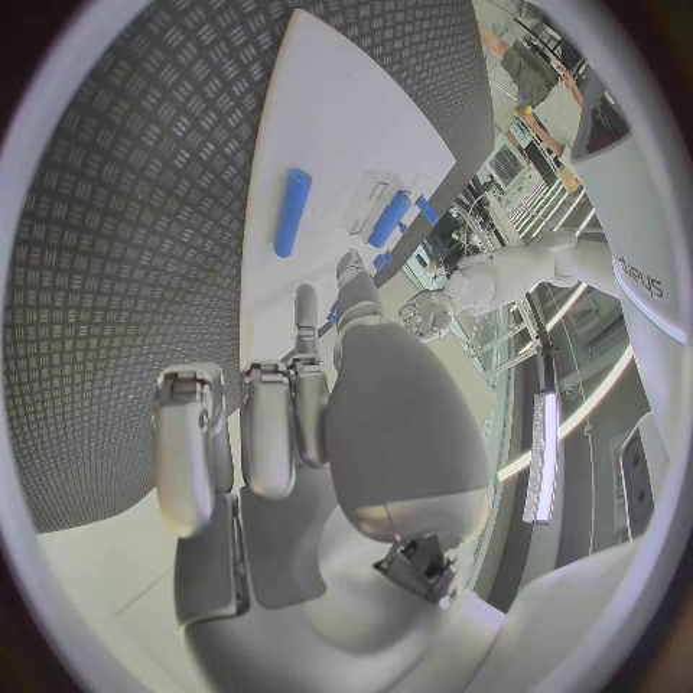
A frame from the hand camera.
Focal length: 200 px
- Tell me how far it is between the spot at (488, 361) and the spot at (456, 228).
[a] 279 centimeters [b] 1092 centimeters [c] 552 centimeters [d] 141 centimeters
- d
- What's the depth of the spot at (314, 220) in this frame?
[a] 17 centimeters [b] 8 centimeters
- a
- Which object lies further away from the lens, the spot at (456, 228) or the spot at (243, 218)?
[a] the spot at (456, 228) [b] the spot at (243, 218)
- a
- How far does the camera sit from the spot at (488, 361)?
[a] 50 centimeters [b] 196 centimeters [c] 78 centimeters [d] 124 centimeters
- b
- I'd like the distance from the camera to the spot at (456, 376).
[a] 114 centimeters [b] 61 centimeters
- a
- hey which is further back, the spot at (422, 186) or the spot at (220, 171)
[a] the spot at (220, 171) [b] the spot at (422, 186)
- b
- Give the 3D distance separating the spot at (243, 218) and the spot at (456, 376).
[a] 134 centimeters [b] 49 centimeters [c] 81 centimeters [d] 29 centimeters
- a
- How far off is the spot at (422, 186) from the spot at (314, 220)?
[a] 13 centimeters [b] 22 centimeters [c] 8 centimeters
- b
